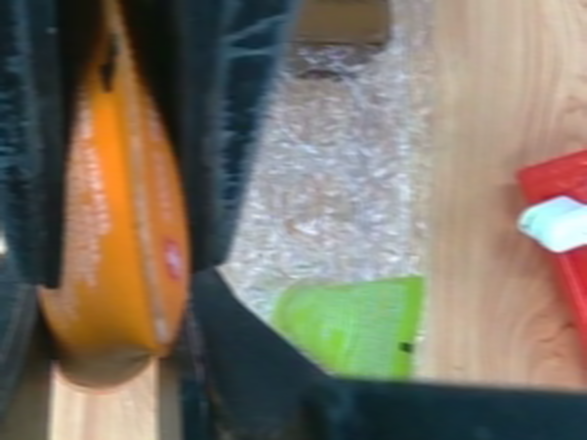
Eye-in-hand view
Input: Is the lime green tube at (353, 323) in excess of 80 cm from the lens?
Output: No.
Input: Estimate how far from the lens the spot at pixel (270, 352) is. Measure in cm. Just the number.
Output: 9.4
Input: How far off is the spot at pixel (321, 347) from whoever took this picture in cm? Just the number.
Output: 33.6
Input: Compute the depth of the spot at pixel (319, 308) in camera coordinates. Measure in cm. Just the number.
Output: 34.7
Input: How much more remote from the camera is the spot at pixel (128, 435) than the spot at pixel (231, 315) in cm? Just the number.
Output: 31.8
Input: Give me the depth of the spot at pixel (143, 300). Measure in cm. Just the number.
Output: 7.8
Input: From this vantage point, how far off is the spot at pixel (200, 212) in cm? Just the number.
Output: 8.3
